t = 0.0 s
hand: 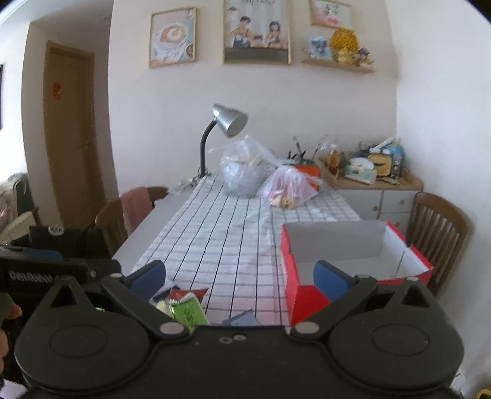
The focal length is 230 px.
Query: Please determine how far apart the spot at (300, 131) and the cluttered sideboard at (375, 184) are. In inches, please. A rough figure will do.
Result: 21 inches
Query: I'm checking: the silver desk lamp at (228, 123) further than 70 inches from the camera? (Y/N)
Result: N
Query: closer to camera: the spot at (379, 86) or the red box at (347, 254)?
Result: the red box at (347, 254)
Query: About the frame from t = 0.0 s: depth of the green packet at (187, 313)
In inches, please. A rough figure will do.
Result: 13 inches
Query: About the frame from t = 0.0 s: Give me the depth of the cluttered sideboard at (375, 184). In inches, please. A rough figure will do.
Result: 43 inches
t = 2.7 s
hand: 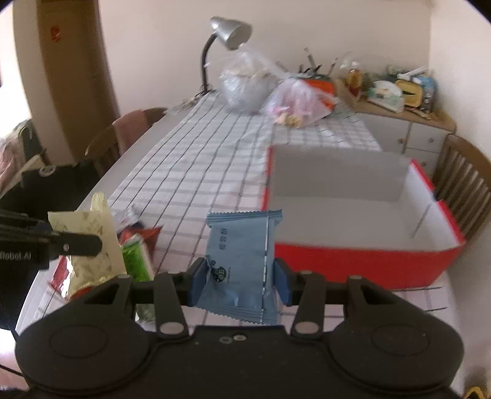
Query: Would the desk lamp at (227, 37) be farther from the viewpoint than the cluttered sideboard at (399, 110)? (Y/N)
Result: N
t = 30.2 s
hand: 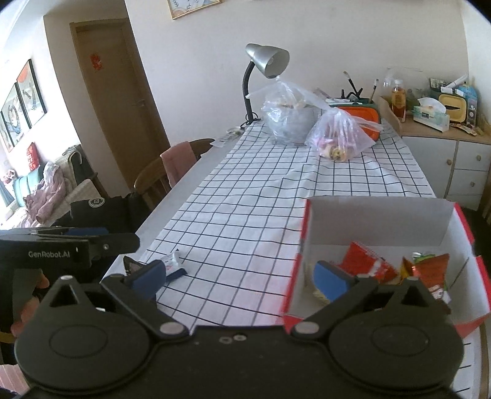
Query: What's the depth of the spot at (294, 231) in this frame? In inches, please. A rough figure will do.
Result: 18 inches
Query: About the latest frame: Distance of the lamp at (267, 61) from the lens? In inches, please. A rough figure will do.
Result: 28 inches
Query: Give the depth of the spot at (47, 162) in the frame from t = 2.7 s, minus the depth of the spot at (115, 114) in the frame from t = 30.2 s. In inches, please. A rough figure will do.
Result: -25 inches
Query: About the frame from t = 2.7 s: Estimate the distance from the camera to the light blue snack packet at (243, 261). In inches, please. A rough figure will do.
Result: 5 inches
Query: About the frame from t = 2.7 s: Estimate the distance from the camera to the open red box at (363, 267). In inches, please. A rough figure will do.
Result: 9 inches
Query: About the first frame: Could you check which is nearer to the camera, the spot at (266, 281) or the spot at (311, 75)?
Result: the spot at (266, 281)
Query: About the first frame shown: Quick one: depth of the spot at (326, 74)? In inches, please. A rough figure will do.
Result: 46 inches
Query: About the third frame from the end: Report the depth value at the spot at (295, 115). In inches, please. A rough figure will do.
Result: 49 inches
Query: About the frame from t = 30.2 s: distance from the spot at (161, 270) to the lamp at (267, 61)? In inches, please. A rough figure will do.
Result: 32 inches
